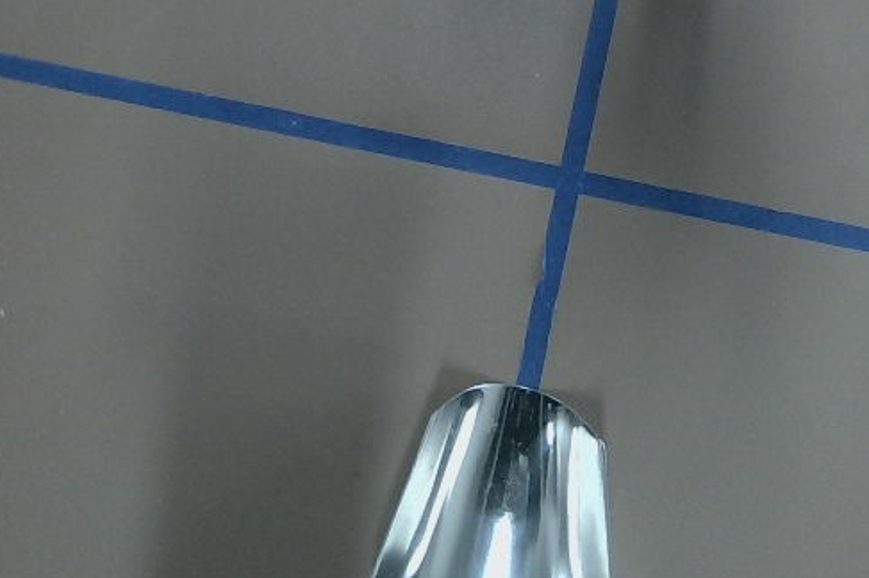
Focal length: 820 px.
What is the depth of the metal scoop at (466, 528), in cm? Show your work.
Real size ≈ 8.5 cm
Opposite edges: (389, 528), (605, 528)
Apparent size = 605 - 389 = 216 px
Depth = focal length * real size / apparent size = 820 * 8.5 / 216 = 32.3 cm
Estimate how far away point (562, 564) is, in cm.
31.8
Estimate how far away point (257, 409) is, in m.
0.339
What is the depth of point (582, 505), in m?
0.325
